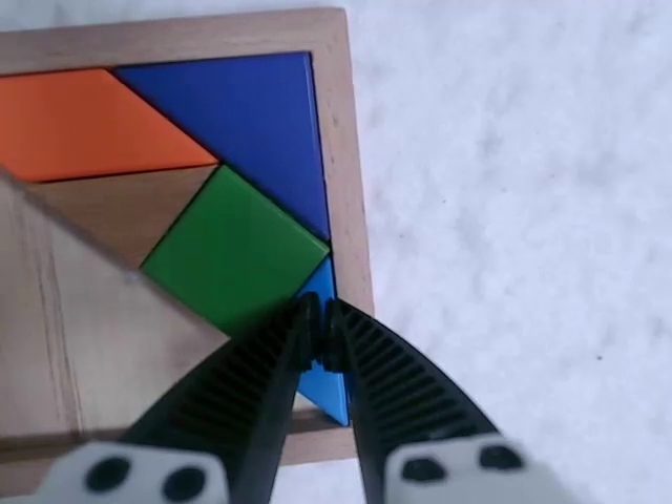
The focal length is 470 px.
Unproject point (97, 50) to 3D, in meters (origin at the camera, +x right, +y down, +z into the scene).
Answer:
(-0.062, -0.050, 0.119)

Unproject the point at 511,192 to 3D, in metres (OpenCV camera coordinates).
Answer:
(0.049, -0.018, 0.141)

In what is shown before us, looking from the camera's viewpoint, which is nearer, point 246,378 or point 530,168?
point 246,378

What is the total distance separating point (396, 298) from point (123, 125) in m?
0.088

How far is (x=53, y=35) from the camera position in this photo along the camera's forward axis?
0.117m

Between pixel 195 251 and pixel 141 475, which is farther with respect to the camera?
pixel 195 251

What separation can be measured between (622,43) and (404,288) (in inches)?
3.78

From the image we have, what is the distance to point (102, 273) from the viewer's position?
135mm

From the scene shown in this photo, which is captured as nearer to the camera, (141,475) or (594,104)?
(141,475)

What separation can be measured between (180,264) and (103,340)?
3.4 cm

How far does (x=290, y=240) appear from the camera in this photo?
0.129 m

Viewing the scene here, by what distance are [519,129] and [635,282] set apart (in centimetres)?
6.0

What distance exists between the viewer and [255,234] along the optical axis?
12.8 centimetres

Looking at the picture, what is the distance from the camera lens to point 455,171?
0.139m

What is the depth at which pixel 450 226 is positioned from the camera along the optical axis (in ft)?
0.461

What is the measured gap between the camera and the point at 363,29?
134 millimetres

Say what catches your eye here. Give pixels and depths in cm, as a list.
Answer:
- green square (237, 253): 12.9 cm
- orange parallelogram (84, 120): 12.3 cm
- large blue triangle (248, 117): 12.5 cm
- small blue triangle (328, 392): 13.7 cm

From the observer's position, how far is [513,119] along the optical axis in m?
0.139
